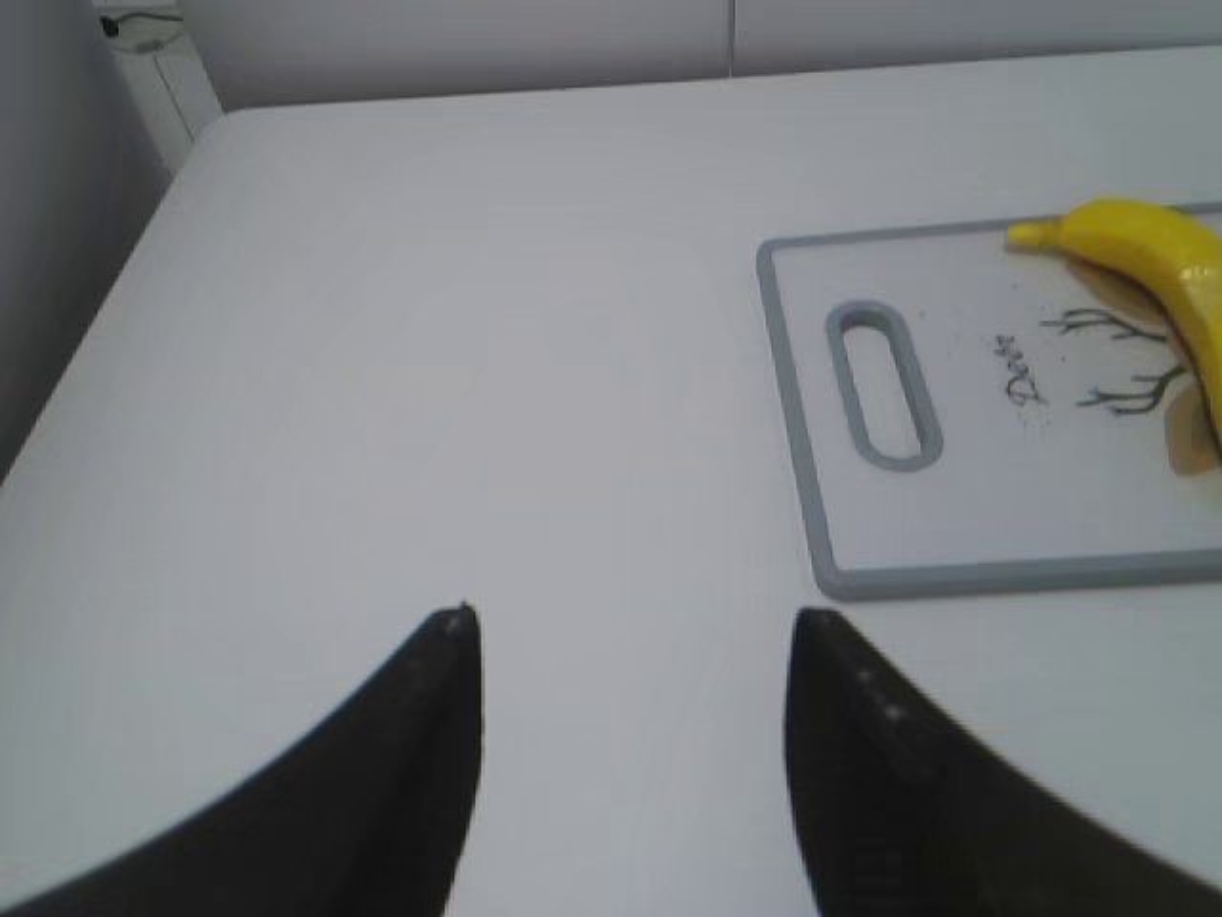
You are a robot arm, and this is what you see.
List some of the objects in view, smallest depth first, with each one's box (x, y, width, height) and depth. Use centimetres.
1. white cutting board: [758, 222, 464, 376], 40.9 cm
2. yellow banana: [1008, 199, 214, 240], 45.3 cm

